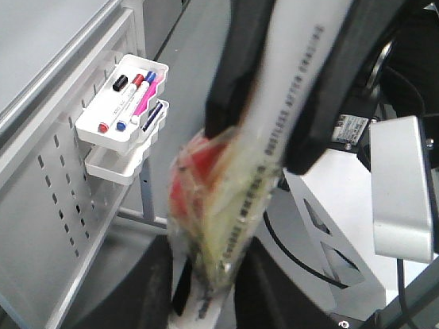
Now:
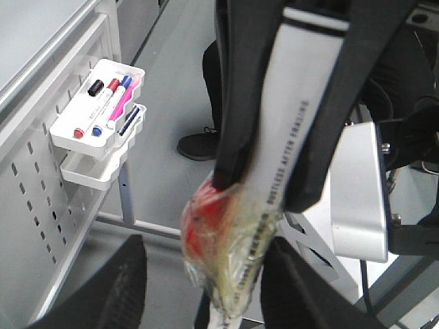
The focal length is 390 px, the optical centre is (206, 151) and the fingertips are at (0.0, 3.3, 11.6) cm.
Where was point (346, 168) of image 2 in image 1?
[388, 163]
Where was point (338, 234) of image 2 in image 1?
[380, 231]
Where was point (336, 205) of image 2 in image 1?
[377, 202]
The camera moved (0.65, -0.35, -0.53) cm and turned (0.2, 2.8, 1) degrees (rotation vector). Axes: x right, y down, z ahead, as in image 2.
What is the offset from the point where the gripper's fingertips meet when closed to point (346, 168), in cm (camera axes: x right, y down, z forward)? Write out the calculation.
Same point in image 1: (388, 163)
Lens distortion: small
Without the rotation = (388, 163) rotated by (-0.2, -2.8, -1) degrees = (365, 161)
Shift in x = 365 - 346 = 19 px
Pixels from centre = 365 - 206 = 159 px
Depth = (focal length × move right - pixels from centre × move ahead) / shift = (390 × 0.65 - 159 × (-0.53)) / 19 = (253.5 - (-84.27)) / 19 = 337.77 / 19 = 17.8 cm
Right of the camera = (x - centre x) × depth / focal length = (346 - 206) × 17.8 / 390 = 6.4 cm
Down from the camera = (y - centre y) × depth / focal length = (168 - 151) × 17.8 / 390 = 0.8 cm
Offset = (right, down, depth) - fingertips = (6.4, 0.8, 17.8) - (0.0, 3.3, 11.6) = (6.4, -2.5, 6.2) cm
If I closed now, would that point be between the fingertips? no
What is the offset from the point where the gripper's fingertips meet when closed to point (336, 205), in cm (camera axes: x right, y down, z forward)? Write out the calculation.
Same point in image 1: (377, 202)
Lens distortion: small
Without the rotation = (377, 202) rotated by (-0.2, -2.8, -1) degrees = (356, 200)
Shift in x = 356 - 336 = 20 px
Pixels from centre = 356 - 206 = 150 px
Depth = (focal length × move right - pixels from centre × move ahead) / shift = (390 × 0.65 - 150 × (-0.53)) / 20 = (253.5 - (-79.5)) / 20 = 333 / 20 = 16.6 cm
Right of the camera = (x - centre x) × depth / focal length = (336 - 206) × 16.6 / 390 = 5.5 cm
Down from the camera = (y - centre y) × depth / focal length = (205 - 151) × 16.6 / 390 = 2.3 cm
Offset = (right, down, depth) - fingertips = (5.5, 2.3, 16.6) - (0.0, 3.3, 11.6) = (5.5, -1.0, 5.0) cm
If I closed now, would that point be between the fingertips? no
